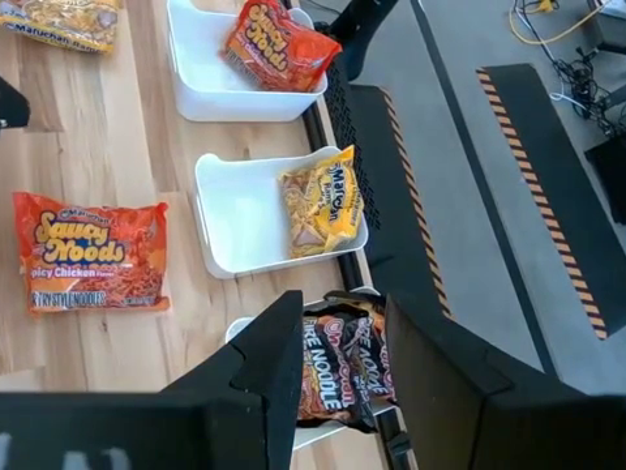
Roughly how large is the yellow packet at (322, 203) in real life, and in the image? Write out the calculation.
Real span ≈ 11.2 cm
Opposite edges: (316, 164), (331, 250)
Span in pixels = √((331 - 316)² + (250 - 164)²) = 87 px
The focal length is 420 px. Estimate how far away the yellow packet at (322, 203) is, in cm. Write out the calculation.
Distance = focal length · real span / span in pixels = 420 · 11.2 / 87 = 54.1 cm
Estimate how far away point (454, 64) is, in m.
2.140
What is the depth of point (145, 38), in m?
0.571
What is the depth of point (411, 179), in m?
1.810
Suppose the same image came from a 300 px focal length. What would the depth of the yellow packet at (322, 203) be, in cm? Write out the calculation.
Distance = focal length · real span / span in pixels = 300 · 11.2 / 87 = 38.6 cm
